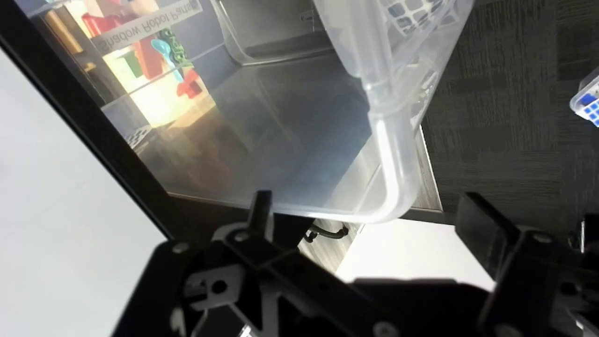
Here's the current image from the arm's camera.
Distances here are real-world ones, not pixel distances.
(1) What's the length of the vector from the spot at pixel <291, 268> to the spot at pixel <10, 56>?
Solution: 18.0 cm
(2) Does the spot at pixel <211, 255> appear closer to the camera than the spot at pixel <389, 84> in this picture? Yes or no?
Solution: yes
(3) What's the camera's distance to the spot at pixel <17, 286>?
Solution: 20.0 cm
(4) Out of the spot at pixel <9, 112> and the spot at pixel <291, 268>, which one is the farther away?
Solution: the spot at pixel <9, 112>
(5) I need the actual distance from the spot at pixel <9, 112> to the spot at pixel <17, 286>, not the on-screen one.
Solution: 10.2 cm
